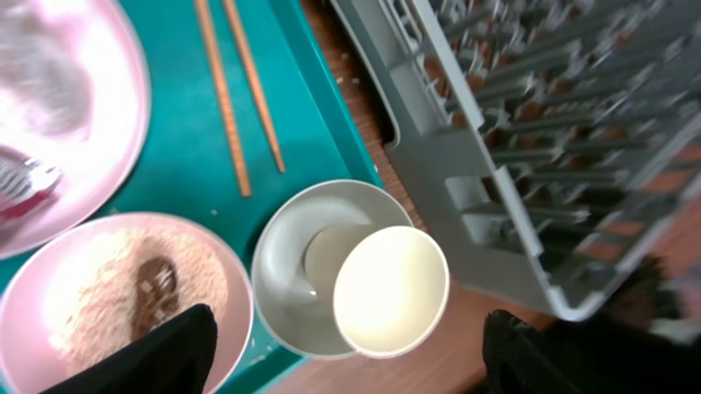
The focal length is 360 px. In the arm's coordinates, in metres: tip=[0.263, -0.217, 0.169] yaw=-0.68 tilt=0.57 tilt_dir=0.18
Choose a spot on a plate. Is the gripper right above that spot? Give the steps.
Plate: at (95, 158)
Going straight down, the gripper lands at: (260, 238)
Offset right in the image ≈ -0.096 m
Offset up in the image ≈ 0.051 m
Image right, in the arm's axes = (cos(yaw), sin(yaw)) = (cos(-0.68), sin(-0.68)) = (0.778, -0.629)
Image up, in the arm's axes = (-sin(yaw), cos(yaw)) = (0.629, 0.778)
Move = offset right * image right + offset up * image up = -0.096 * (0.778, -0.629) + 0.051 * (0.629, 0.778) = (-0.043, 0.100) m
Goal = tip + move = (0.263, -0.217) + (-0.043, 0.100) = (0.220, -0.117) m
Distance to move = sqrt((-0.043)^2 + 0.100^2) = 0.109 m
Lined up (within 0.02 m)? 0.109 >= 0.02, so no
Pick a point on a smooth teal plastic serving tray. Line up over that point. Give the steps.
Smooth teal plastic serving tray: at (181, 182)
Going straight down, the gripper lands at: (260, 238)
Offset right in the image ≈ -0.049 m
Offset up in the image ≈ 0.038 m
Image right, in the arm's axes = (cos(yaw), sin(yaw)) = (cos(-0.68), sin(-0.68)) = (0.778, -0.629)
Image up, in the arm's axes = (-sin(yaw), cos(yaw)) = (0.629, 0.778)
Move = offset right * image right + offset up * image up = -0.049 * (0.778, -0.629) + 0.038 * (0.629, 0.778) = (-0.014, 0.060) m
Goal = tip + move = (0.263, -0.217) + (-0.014, 0.060) = (0.249, -0.157) m
Distance to move = sqrt((-0.014)^2 + 0.060^2) = 0.062 m
Lined up before moving (within 0.02 m)? 0.062 >= 0.02, so no
